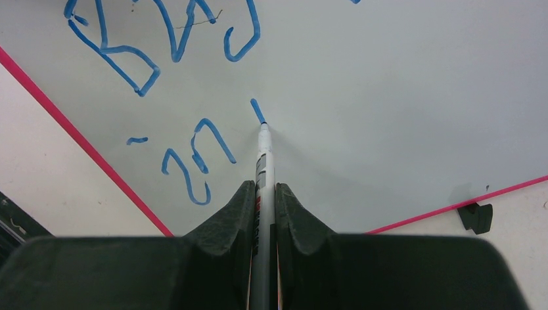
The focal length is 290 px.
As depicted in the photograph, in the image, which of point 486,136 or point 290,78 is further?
point 486,136

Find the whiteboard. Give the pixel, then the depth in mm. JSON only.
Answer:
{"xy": [401, 88], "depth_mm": 181}

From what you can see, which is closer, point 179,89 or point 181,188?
point 179,89

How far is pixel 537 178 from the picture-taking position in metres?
0.266

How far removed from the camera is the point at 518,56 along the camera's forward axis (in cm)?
17.7

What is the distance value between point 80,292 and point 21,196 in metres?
0.449

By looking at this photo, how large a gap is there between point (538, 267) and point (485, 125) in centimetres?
16.6

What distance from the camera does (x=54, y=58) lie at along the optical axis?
142 millimetres

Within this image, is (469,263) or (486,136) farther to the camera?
(486,136)

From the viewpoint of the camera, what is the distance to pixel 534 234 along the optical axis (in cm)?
27.3

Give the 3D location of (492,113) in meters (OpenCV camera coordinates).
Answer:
(0.157, -0.029, 0.204)

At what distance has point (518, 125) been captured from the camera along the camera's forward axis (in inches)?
8.49

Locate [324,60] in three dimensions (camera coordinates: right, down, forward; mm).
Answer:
(29, -54, 163)

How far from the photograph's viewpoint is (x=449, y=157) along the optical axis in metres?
0.226

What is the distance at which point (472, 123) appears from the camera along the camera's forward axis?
20.7 centimetres

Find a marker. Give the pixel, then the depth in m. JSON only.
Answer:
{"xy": [263, 156], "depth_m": 0.154}

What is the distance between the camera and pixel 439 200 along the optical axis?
0.258m

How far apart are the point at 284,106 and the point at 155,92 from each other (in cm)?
7.6

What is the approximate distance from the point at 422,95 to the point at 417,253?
18.1 cm
